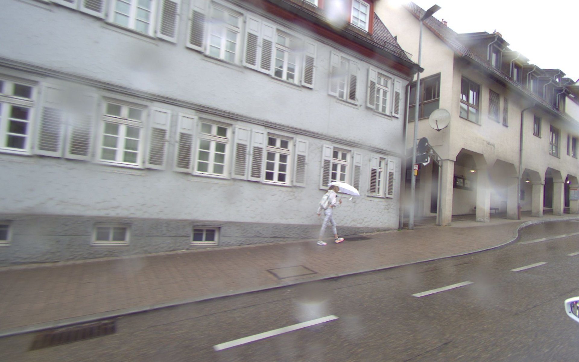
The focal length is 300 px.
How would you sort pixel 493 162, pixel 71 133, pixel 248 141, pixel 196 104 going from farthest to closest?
pixel 493 162 → pixel 248 141 → pixel 196 104 → pixel 71 133

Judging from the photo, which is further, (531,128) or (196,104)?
(531,128)

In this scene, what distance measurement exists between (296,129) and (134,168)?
14.7 feet

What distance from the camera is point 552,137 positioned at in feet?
68.3

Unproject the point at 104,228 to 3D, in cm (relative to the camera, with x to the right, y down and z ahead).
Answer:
(-414, 96, 657)

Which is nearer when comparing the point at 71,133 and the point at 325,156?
the point at 71,133

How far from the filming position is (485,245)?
8.31 meters

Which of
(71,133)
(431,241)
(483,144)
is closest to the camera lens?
(71,133)

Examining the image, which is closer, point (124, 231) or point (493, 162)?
point (124, 231)

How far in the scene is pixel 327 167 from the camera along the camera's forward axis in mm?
9454

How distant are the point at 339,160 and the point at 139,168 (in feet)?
19.6

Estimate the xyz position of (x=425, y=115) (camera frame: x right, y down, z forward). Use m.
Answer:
(6.43, -3.12, 14.30)

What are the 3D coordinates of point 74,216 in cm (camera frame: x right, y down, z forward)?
(-444, 65, 608)

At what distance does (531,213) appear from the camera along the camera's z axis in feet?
61.9

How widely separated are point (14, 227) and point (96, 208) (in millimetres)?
1328

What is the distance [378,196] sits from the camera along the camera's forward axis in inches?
429

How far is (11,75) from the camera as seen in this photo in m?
5.65

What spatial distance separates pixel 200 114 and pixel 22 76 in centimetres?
342

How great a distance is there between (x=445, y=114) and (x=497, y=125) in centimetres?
511

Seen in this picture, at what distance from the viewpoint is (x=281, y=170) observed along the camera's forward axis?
8.82 meters

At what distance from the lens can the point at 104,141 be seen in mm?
6615

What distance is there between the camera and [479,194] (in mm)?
15182

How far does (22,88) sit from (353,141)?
358 inches
